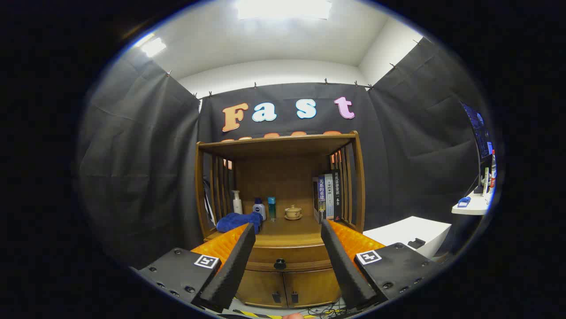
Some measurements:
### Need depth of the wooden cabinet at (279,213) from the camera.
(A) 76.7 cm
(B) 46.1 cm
(A)

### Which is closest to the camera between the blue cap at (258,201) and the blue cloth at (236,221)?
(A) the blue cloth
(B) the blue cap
(A)

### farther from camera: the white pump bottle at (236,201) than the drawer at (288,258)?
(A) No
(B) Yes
(B)

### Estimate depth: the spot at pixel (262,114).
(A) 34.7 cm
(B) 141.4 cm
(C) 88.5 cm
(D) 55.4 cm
(B)

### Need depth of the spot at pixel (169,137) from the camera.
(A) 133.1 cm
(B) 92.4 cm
(B)

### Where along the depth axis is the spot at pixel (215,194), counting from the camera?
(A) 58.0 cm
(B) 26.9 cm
(A)

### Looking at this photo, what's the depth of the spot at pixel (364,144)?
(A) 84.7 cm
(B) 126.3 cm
(B)

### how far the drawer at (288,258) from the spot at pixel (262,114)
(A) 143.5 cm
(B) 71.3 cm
(A)

